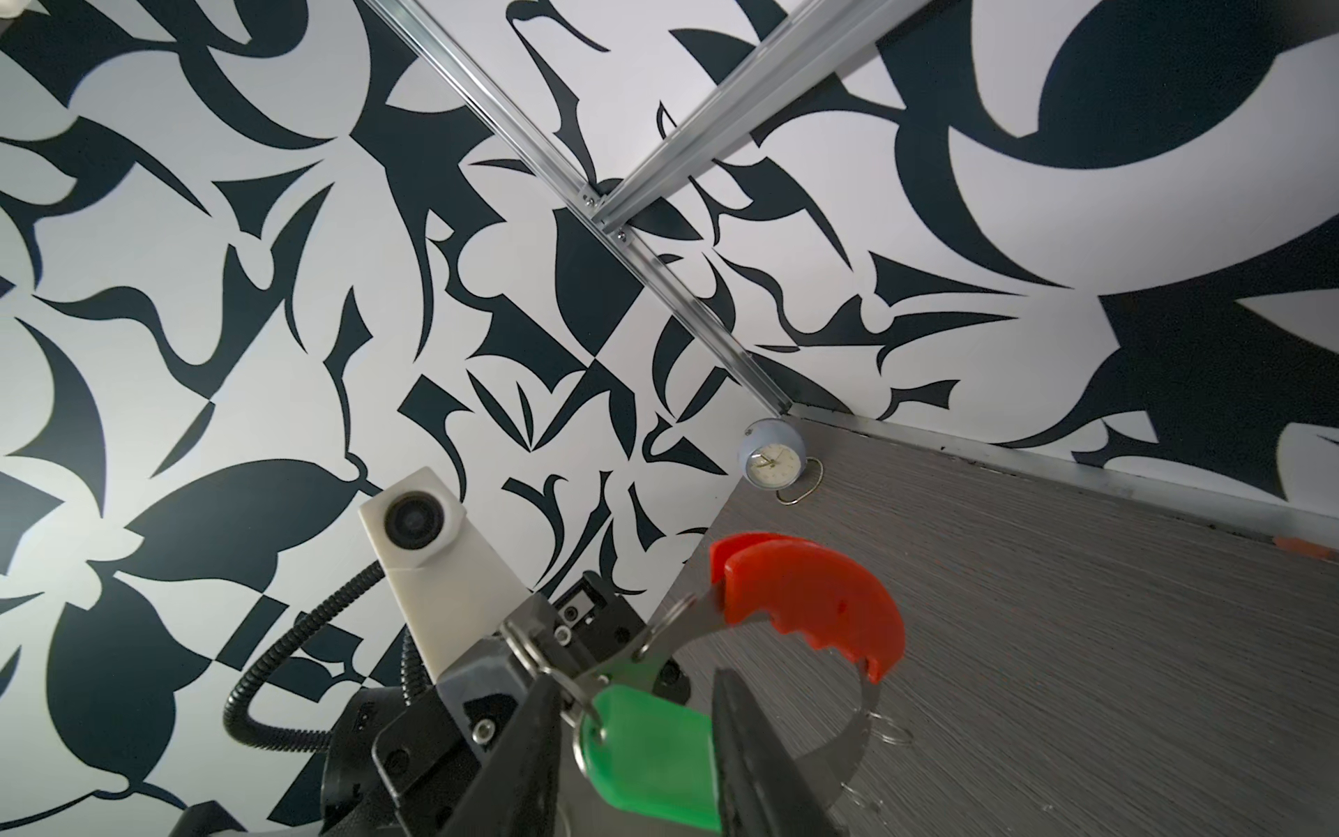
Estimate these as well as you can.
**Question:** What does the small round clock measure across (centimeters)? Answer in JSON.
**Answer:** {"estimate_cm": 8.5}

